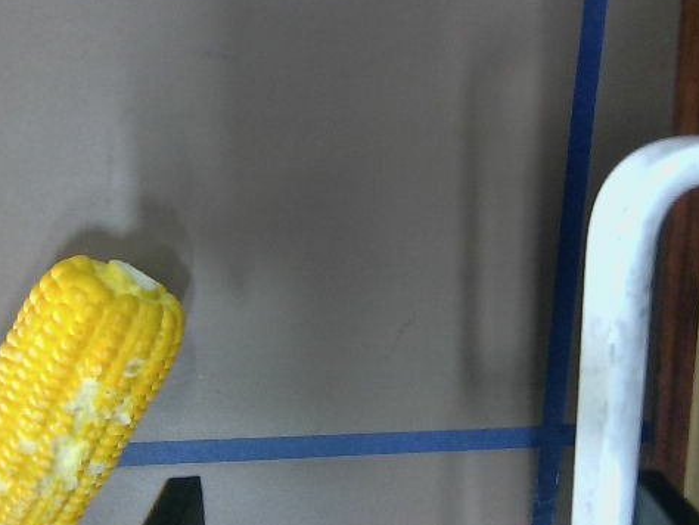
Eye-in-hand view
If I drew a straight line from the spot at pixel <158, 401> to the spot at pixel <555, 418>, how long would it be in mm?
170 millimetres
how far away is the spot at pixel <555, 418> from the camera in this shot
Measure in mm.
304 millimetres
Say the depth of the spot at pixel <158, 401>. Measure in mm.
270 millimetres
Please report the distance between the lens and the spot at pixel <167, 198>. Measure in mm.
253 millimetres
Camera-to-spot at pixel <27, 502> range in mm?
221 millimetres
